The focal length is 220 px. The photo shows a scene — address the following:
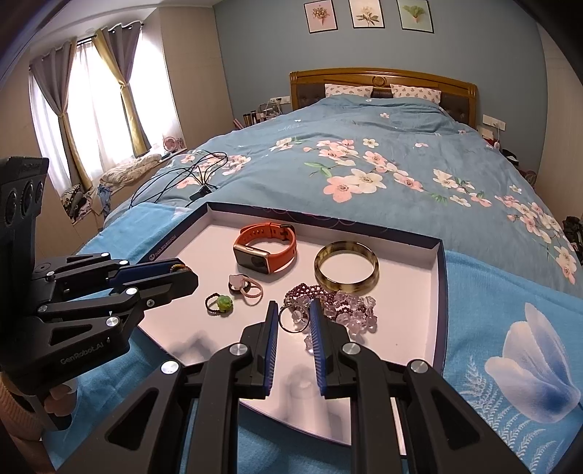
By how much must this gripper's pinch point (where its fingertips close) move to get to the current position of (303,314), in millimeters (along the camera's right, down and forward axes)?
(8, 14, 50)

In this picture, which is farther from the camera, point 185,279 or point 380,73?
point 380,73

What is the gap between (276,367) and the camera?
5.89 inches

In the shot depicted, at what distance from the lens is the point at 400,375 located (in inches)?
2.61

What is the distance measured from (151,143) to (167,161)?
0.41 meters

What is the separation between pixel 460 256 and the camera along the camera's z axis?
0.19 metres

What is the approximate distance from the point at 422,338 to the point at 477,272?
0.10 meters

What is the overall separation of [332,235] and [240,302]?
0.379ft

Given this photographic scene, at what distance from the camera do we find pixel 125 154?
5.795 feet

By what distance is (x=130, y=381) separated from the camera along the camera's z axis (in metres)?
0.14

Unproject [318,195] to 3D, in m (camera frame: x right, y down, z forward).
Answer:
(0.052, -0.114, 0.440)

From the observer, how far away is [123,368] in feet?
0.49

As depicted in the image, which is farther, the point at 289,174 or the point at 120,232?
the point at 289,174

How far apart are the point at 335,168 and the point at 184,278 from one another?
1.500 ft

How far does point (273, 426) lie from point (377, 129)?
115.3 centimetres

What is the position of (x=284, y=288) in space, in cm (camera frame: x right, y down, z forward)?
(-0.8, 3.3, 20.5)

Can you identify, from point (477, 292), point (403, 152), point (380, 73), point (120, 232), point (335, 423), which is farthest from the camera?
point (380, 73)

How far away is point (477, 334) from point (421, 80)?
82.43 inches

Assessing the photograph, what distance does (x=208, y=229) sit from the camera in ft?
0.98

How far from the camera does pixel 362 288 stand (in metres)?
0.19

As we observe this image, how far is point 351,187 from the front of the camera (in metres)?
0.45

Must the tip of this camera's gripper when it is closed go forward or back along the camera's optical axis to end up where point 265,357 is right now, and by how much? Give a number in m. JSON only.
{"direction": "back", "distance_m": 0.052}

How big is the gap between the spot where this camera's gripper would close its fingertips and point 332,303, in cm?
5.6

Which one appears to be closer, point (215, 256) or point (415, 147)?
point (215, 256)

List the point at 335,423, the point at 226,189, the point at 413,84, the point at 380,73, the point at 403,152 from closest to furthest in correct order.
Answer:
the point at 335,423
the point at 226,189
the point at 403,152
the point at 413,84
the point at 380,73

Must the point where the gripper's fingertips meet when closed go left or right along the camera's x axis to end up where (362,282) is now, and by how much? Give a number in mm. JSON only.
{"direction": "right", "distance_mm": 59}

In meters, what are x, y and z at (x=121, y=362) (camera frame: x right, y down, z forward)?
(-0.170, 0.109, 0.153)
